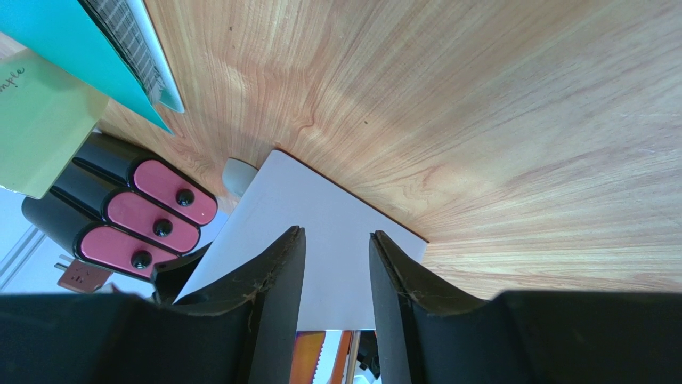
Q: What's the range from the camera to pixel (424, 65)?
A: It's 4.3 inches away.
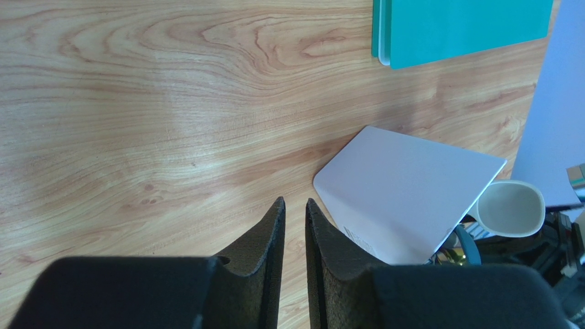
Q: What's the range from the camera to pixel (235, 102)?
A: It's 8.8 inches away.
